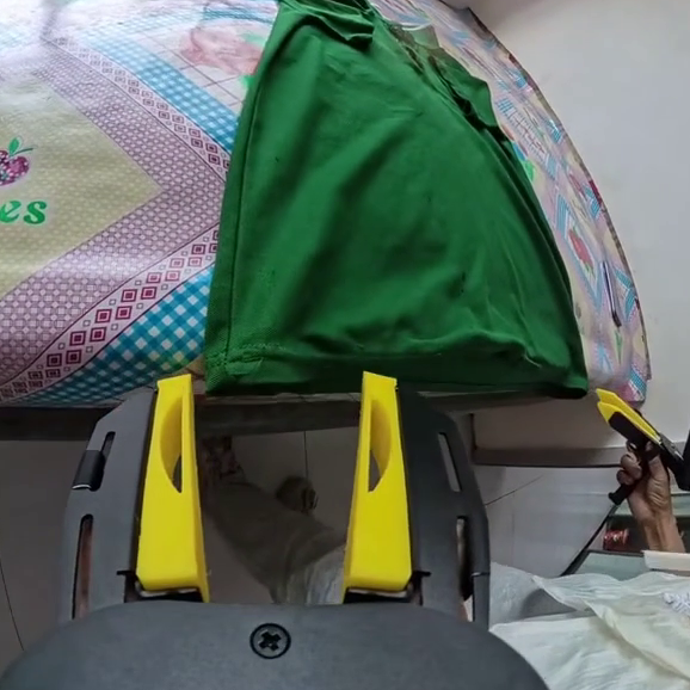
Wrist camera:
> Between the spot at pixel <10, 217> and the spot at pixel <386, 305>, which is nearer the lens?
the spot at pixel <10, 217>
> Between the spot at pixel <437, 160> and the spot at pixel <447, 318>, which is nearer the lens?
the spot at pixel <447, 318>
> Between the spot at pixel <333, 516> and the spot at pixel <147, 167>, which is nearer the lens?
the spot at pixel <147, 167>
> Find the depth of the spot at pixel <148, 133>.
approximately 8.6 inches
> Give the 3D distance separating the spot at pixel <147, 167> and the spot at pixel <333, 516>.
approximately 51.4 inches
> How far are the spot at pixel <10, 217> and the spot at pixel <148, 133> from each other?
approximately 5.2 inches
